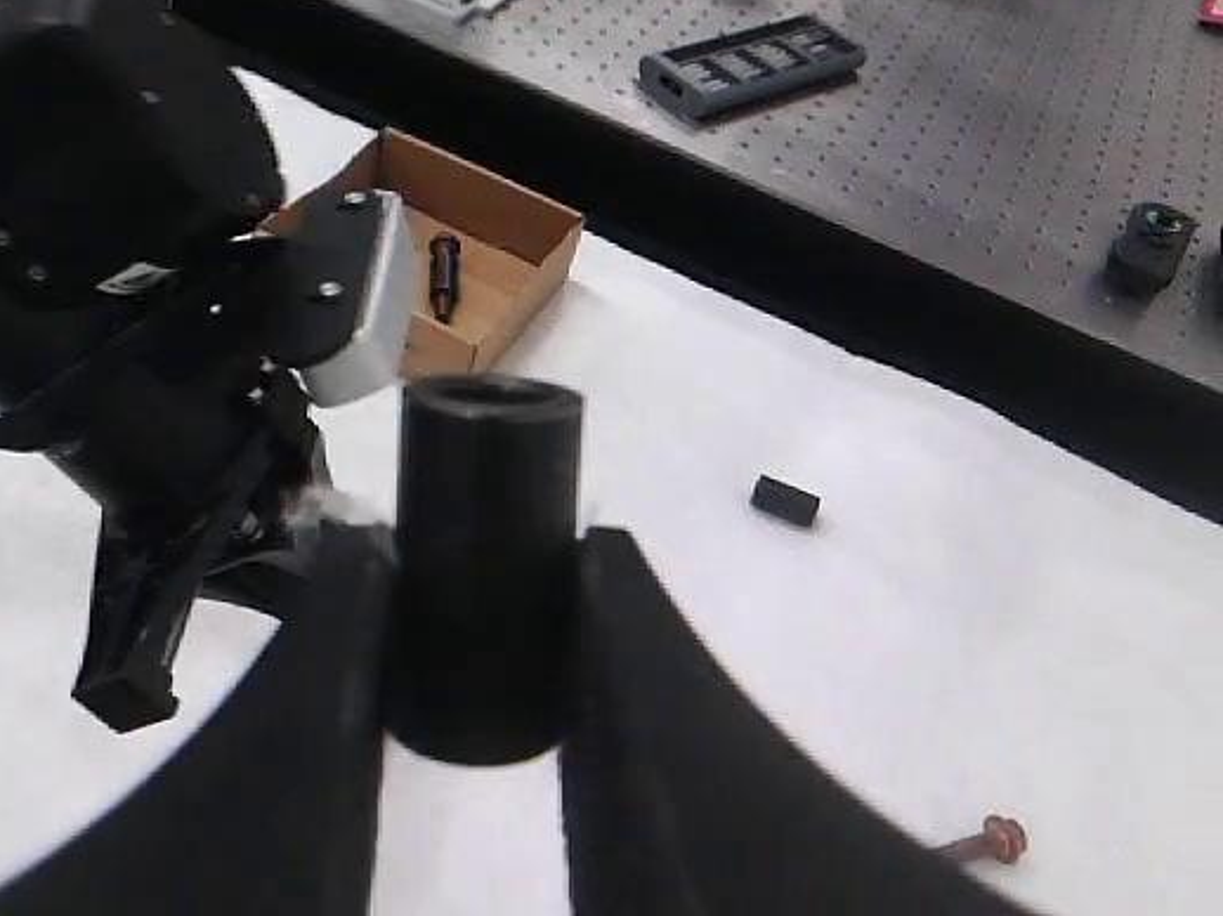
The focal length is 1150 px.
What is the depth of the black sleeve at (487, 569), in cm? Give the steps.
Physical size ≈ 1.7 cm
Endpoints: (399, 565), (576, 575)
Size in pixels = sqrt((576 - 399)^2 + (575 - 565)^2) = 177 px
Depth = focal length * physical size / size in pixels = 1150 * 1.7 / 177 = 11.0 cm
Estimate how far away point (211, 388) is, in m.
0.31
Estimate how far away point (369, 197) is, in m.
0.31
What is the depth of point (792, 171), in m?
0.79
